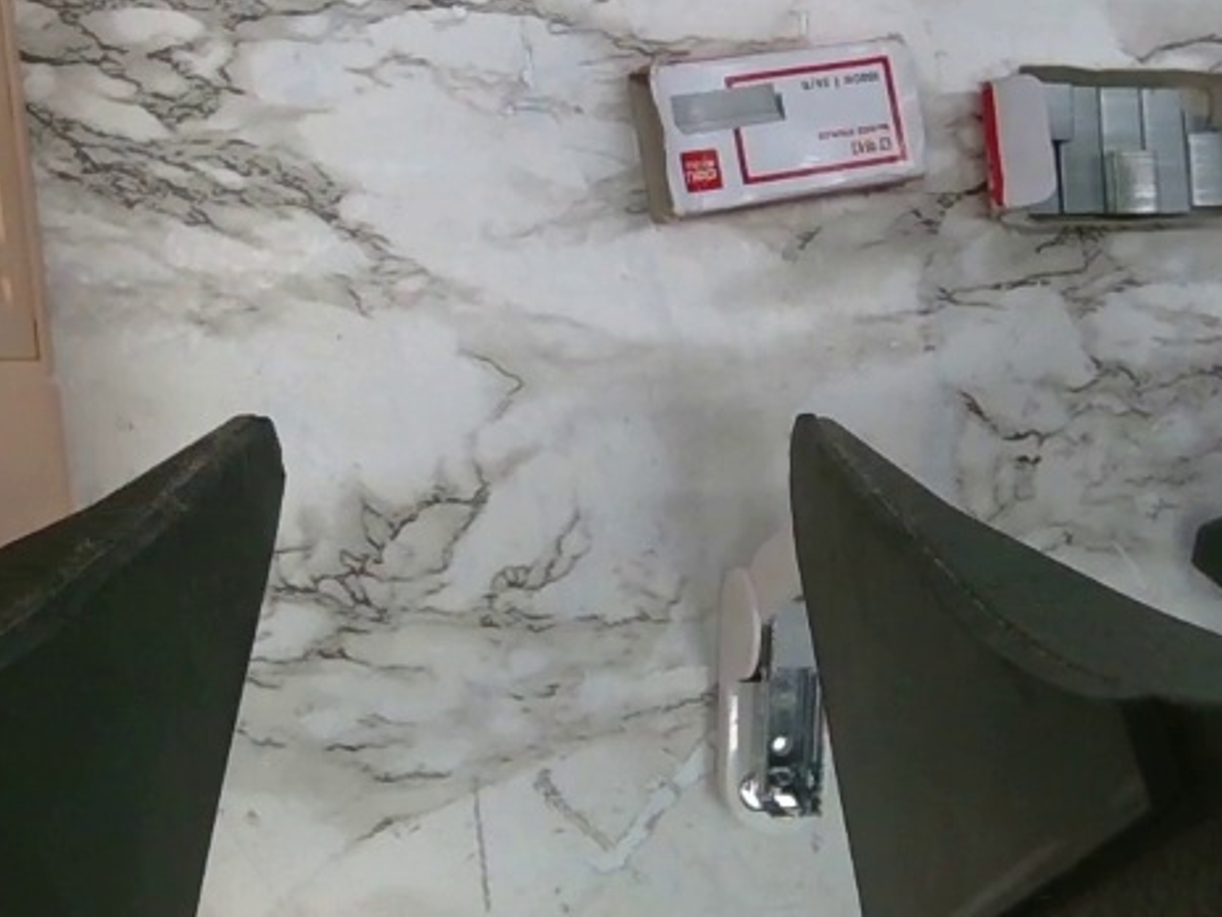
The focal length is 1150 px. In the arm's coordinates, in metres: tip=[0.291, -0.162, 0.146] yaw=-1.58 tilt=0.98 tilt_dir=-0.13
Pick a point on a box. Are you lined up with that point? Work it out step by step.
Box: at (783, 125)
Spot straight below the gripper: (458, 425)
Error right in the image: about 0.077 m
Error up in the image: about 0.074 m
Image right, in the arm's axes = (cos(yaw), sin(yaw)) = (cos(-1.58), sin(-1.58)) = (-0.009, -1.000)
Image up, in the arm's axes = (-sin(yaw), cos(yaw)) = (1.000, -0.009)
Move = error right * image right + error up * image up = 0.077 * (-0.009, -1.000) + 0.074 * (1.000, -0.009) = (0.073, -0.078) m
Goal = tip + move = (0.291, -0.162) + (0.073, -0.078) = (0.364, -0.240) m
Length of the move = sqrt(0.073^2 + (-0.078)^2) = 0.107 m
Lined up (within 0.02 m)? 0.107 >= 0.02, so no
